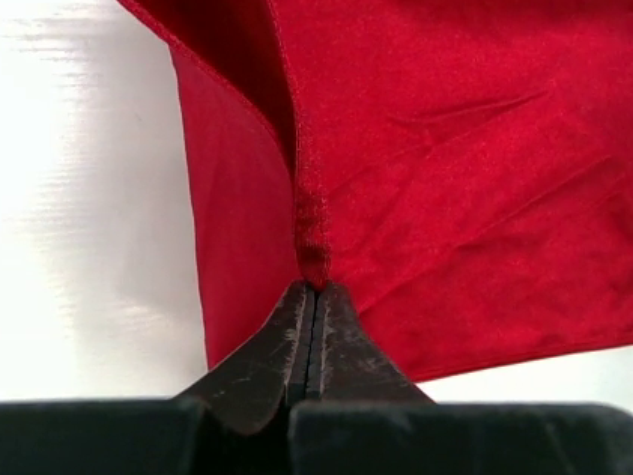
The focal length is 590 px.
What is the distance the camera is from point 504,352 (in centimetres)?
34.9

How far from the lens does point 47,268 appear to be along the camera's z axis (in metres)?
0.26

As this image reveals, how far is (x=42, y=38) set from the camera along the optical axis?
0.24 metres

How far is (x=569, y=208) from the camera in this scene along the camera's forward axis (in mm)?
333

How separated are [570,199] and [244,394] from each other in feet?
0.98

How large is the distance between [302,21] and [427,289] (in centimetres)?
15.3

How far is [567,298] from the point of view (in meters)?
0.35

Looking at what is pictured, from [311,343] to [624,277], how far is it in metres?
0.32

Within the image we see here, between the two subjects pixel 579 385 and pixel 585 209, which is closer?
pixel 585 209

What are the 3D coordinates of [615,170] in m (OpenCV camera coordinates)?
(0.176, -0.039, 0.335)

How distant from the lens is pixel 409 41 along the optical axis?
273mm

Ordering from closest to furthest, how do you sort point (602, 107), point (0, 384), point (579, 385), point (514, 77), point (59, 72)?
point (59, 72) → point (0, 384) → point (514, 77) → point (602, 107) → point (579, 385)

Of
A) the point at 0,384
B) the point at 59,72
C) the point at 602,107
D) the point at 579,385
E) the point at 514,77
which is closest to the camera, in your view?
the point at 59,72

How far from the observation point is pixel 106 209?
10.34 inches

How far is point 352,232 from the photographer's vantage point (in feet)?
0.95

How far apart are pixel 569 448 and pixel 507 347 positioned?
13.26 inches

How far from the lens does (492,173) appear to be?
0.31m

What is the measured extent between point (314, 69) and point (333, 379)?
0.660 feet

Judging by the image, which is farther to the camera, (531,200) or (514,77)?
(531,200)

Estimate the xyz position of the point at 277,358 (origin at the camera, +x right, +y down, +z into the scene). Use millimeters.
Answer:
(-6, 19, 94)

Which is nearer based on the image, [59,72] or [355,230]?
[59,72]

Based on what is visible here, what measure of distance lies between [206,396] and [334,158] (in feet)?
0.68

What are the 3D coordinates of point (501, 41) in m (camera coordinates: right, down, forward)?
(0.093, -0.099, 0.290)
